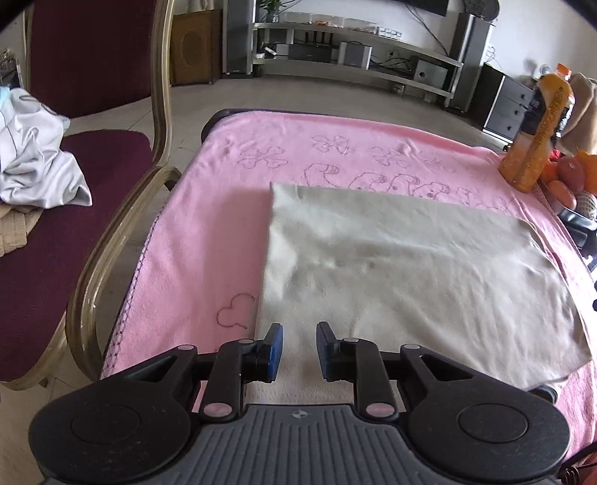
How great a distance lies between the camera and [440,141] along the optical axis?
1.493 feet

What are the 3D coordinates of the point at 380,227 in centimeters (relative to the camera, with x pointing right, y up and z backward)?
(8.2, 3.7, -28.0)

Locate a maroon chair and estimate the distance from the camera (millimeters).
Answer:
(93,179), 228 millimeters

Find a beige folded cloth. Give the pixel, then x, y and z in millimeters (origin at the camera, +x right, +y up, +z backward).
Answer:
[410,276], at (99, -11, -237)

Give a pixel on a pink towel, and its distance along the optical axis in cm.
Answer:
(209, 209), 28.5 cm

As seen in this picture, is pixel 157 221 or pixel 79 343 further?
pixel 157 221

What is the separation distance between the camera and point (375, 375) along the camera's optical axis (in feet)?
0.249

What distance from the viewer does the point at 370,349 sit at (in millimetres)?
94

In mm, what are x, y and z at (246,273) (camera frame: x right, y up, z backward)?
(-47, -8, -238)

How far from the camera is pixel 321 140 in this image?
404 mm

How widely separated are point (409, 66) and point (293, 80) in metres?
0.970

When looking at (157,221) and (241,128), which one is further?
(241,128)

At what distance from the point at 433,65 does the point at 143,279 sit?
236.9 cm

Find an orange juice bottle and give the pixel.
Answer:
(537, 127)

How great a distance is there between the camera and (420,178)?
368mm

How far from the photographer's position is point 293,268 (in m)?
0.234

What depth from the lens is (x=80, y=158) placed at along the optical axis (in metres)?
0.257

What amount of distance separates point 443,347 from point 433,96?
2442 mm

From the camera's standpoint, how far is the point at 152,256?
23.9 centimetres

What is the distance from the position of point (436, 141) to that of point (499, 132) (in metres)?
2.030

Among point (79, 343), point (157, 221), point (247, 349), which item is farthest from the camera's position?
point (157, 221)
